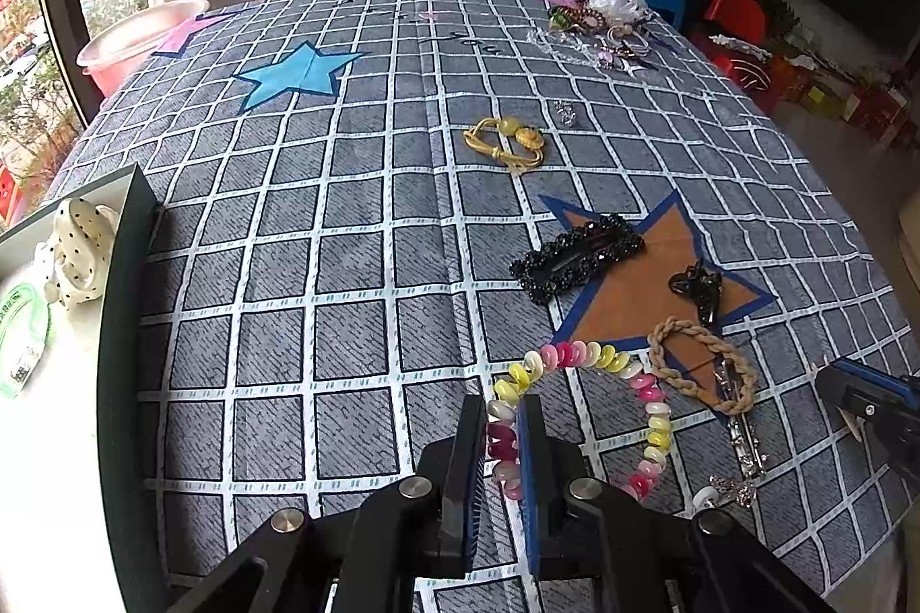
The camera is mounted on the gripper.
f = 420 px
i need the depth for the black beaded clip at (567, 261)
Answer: 21.3 cm
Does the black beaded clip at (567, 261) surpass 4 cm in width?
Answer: Nope
